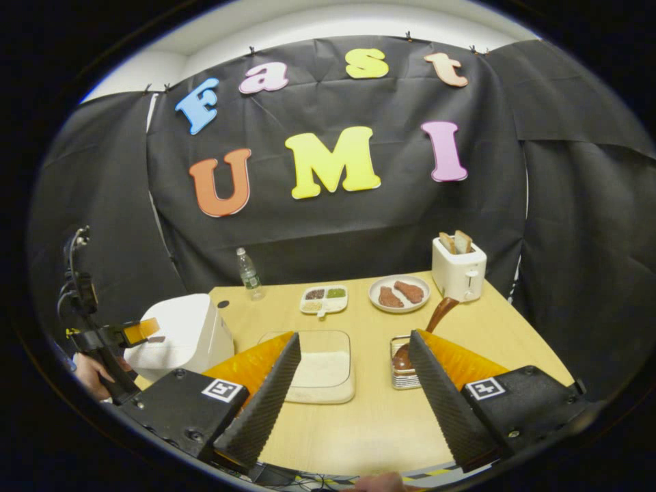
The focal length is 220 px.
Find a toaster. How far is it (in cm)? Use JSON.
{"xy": [457, 268], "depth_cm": 54.2}
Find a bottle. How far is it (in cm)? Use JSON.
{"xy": [244, 262], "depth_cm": 69.9}
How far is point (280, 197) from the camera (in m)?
0.808
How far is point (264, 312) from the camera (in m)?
0.671
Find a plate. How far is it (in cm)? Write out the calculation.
Position in the image: (408, 279)
Opposite edges: (369, 293), (430, 293)
Apparent size = 430 − 369 = 61 px
True size ≈ 19.8 cm
Depth = focal length × true size / apparent size = 220 × 19.8 / 61 = 71.4 cm
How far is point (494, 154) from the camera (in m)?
0.724
